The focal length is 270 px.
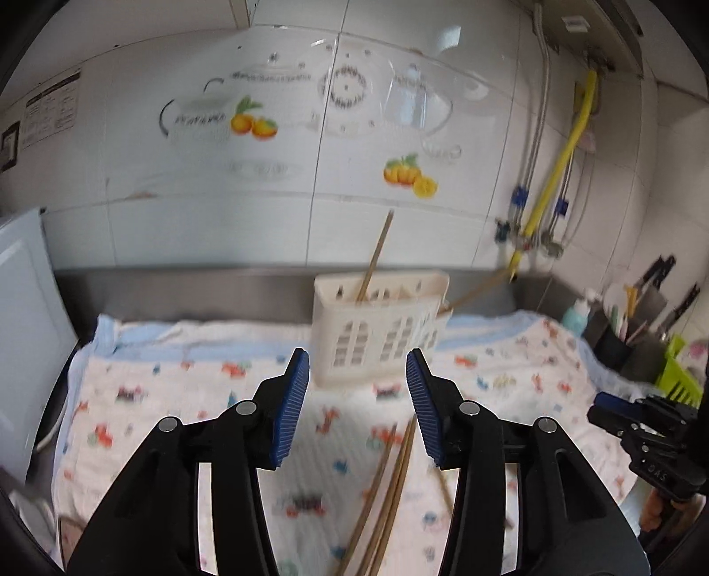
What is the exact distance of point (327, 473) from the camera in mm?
246

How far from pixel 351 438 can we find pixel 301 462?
6.9 cm

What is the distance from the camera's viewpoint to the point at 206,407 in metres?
0.281

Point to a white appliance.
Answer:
(27, 319)

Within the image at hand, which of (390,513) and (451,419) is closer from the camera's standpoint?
(451,419)

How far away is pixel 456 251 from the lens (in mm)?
498

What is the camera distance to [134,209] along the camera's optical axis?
289mm

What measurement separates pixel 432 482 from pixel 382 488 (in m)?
0.059

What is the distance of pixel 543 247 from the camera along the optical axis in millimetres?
514

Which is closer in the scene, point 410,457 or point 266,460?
point 266,460

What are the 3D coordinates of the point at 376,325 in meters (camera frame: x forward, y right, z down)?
(0.315, 0.022, 0.045)

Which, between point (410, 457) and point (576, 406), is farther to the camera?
point (576, 406)

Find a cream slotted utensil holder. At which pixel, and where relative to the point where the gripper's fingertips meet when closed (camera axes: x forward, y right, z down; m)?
[381, 328], offset (0.190, 0.028, 0.015)

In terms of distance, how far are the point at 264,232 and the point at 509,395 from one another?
0.467 meters

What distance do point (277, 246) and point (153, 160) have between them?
0.234m

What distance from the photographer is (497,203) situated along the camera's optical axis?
1.532ft

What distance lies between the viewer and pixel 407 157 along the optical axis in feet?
1.242

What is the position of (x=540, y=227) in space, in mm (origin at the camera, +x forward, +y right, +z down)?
(500, 407, -131)

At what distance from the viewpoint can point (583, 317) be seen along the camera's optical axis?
1.567 ft
